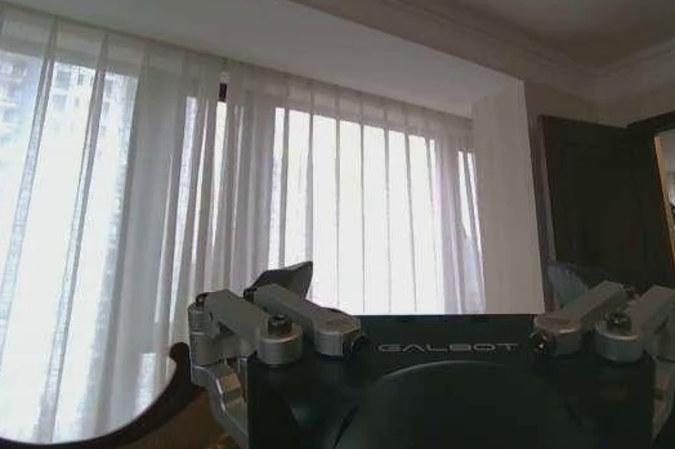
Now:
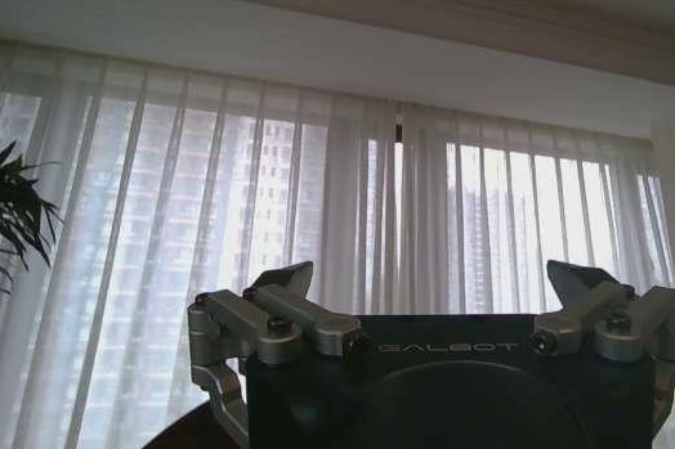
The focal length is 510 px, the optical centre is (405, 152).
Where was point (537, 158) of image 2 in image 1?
[367, 130]
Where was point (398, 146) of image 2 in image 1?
[221, 106]
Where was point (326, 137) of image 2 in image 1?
[135, 89]
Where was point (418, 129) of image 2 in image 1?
[244, 90]
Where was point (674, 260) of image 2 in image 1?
[481, 231]
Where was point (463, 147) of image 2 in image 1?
[292, 112]
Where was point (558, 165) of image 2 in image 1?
[386, 137]
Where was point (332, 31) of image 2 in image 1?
out of view
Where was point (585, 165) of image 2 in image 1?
[412, 139]
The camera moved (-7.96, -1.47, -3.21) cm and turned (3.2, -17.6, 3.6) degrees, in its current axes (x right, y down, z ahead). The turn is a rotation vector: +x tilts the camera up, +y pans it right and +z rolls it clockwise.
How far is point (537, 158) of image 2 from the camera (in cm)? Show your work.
Same point in image 1: (367, 130)
Lens distortion: small
Without the rotation = (367, 130) rotated by (-3.2, 17.6, -3.6) degrees = (525, 156)
Disparity in x = 525 − 537 = -12 px
Pixels from centre = 525 − 405 = 120 px
Depth = (focal length × move right − pixels from centre × move ahead) / disparity = (510 × (-7.96) − 120 × (-3.21)) / (-12) = (-4059.6 − (-385.2)) / (-12) = -3674.4 / (-12) = 306.2 cm
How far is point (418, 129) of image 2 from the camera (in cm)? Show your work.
Same point in image 1: (244, 90)
Lens distortion: small
Without the rotation = (244, 90) rotated by (-3.2, 17.6, -3.6) degrees = (404, 126)
Disparity in x = 404 − 418 = -14 px
Pixels from centre = 404 − 405 = -1 px
Depth = (focal length × move right − pixels from centre × move ahead) / disparity = (510 × (-7.96) − (-1) × (-3.21)) / (-14) = (-4059.6 − 3.21) / (-14) = -4062.81 / (-14) = 290.2 cm
